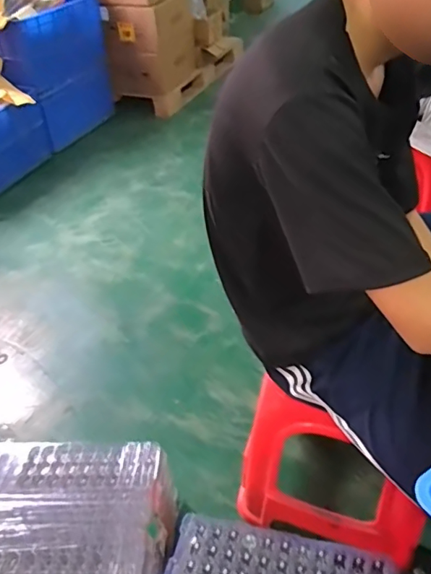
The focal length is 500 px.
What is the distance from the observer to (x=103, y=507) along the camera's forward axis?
97.0 centimetres

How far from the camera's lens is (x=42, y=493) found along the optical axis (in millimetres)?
997

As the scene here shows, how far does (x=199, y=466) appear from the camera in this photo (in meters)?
1.248

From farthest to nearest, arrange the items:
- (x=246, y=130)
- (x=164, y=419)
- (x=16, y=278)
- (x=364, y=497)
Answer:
(x=16, y=278) → (x=164, y=419) → (x=364, y=497) → (x=246, y=130)

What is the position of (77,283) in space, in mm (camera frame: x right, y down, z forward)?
(-488, -11, 1774)

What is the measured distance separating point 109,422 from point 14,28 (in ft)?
6.407

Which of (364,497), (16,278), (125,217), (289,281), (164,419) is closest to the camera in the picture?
(289,281)

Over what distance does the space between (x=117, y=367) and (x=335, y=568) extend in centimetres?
86.3

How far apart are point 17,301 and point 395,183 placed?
1371mm

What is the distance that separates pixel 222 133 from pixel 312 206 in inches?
6.68

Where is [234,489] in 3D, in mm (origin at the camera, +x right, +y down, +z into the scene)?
(48, 501, 1211)

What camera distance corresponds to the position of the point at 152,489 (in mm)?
997

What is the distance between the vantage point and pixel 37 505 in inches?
38.35

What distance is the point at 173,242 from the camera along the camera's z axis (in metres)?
1.978

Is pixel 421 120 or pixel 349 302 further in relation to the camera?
pixel 421 120

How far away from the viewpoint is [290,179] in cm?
54.0

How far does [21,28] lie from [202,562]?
2.418m

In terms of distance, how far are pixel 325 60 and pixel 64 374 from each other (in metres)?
1.244

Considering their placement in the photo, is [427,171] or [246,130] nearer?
[246,130]

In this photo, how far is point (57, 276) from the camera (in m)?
1.810

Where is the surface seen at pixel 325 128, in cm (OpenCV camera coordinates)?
(11.1, -16.1, 50.5)

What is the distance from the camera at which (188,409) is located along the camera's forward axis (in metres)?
1.368

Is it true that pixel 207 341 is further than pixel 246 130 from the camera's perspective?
Yes
